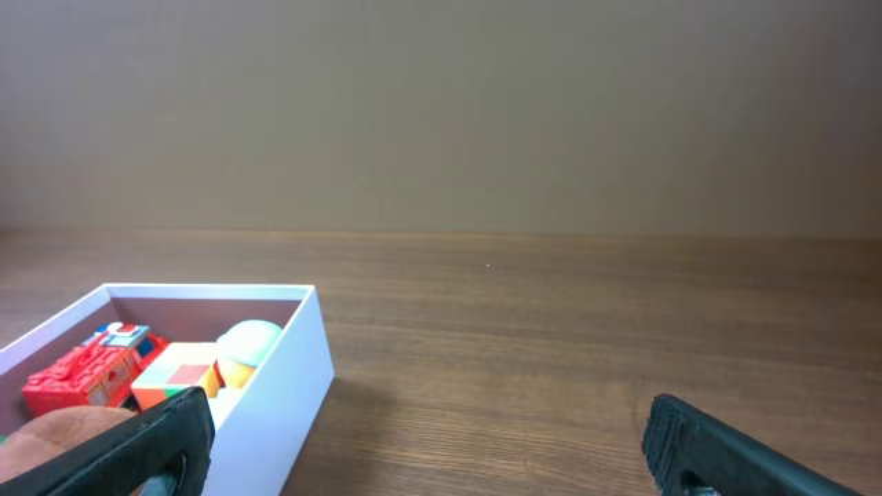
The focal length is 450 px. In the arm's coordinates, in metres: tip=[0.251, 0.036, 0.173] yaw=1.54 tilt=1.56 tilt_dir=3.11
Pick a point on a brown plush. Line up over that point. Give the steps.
Brown plush: pixel (65, 427)
Spot straight below the gripper: below the picture
Gap right in the picture: about -0.201 m
Gap up in the picture: about 0.097 m
Picture right, in the arm's axes = (cos(yaw), sin(yaw)) = (cos(1.54), sin(1.54)) = (0.031, 1.000)
Picture up, in the arm's axes = (-sin(yaw), cos(yaw)) = (-1.000, 0.031)
Move = gap right * picture right + gap up * picture up = -0.201 * (0.031, 1.000) + 0.097 * (-1.000, 0.031) = (-0.103, -0.198) m
Goal = tip + move = (0.251, 0.036) + (-0.103, -0.198) = (0.148, -0.162) m
Length of the move = sqrt((-0.103)^2 + (-0.198)^2) = 0.223 m
Lined up to begin with (within 0.02 m)? 0.223 >= 0.02, so no
